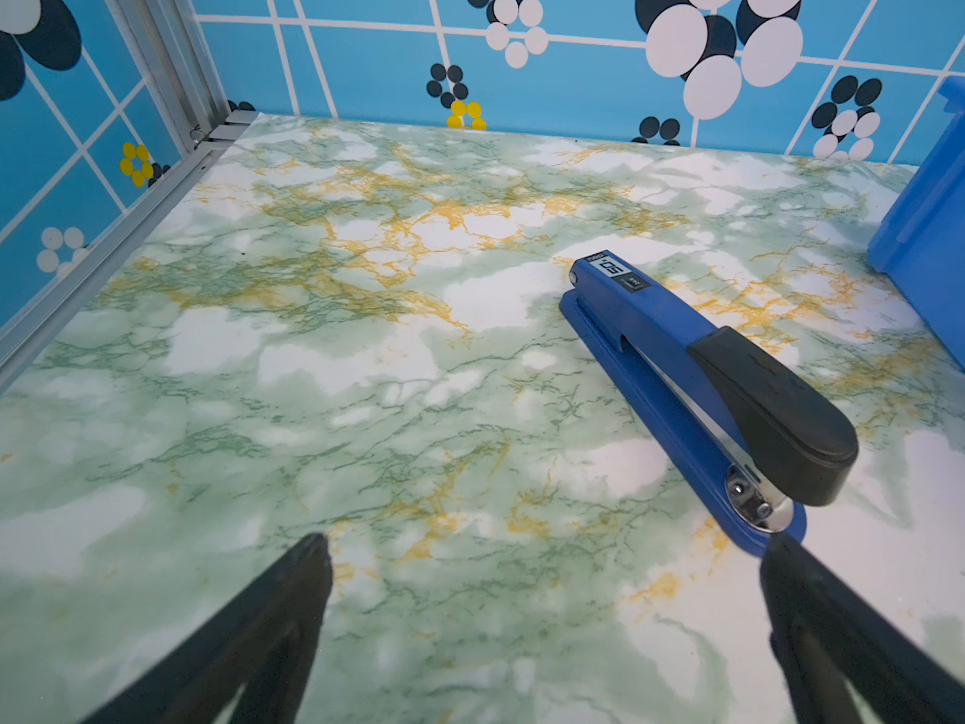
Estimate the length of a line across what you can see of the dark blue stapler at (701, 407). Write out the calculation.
Actual size ≈ 14.7 cm
Endpoints: (562, 296), (823, 504)
Size in the image = √((823 − 562)² + (504 − 296)²) = 334 px
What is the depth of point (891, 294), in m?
0.296
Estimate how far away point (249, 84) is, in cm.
39.2
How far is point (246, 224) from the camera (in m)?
0.278
